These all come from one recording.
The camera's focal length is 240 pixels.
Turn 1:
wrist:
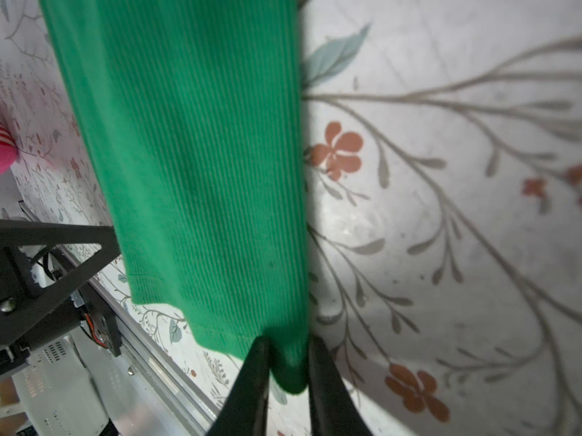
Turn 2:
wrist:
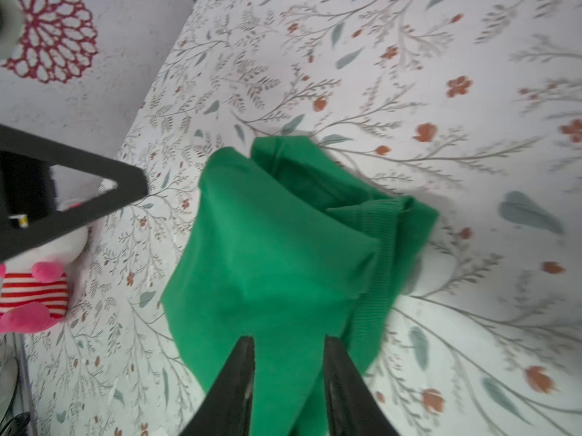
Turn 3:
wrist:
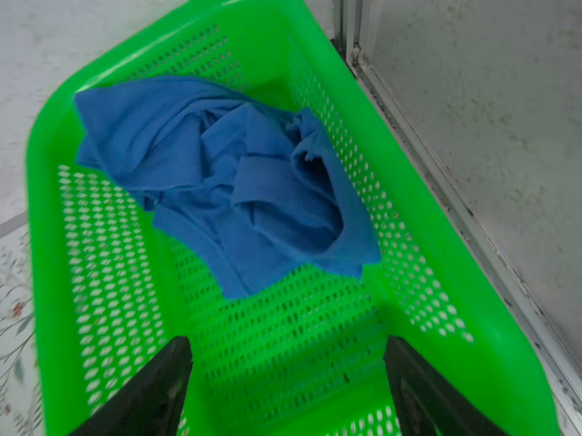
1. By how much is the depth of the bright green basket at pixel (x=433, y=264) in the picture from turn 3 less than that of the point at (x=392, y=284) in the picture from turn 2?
21 millimeters
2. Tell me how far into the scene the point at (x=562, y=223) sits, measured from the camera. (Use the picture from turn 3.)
about 181 millimeters
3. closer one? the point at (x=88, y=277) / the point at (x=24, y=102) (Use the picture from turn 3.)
the point at (x=88, y=277)
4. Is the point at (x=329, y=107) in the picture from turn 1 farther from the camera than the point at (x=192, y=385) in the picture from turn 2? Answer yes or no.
no
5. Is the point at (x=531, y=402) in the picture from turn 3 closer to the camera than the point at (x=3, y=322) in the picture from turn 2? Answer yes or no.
yes
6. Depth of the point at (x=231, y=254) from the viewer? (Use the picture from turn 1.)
about 97 millimeters
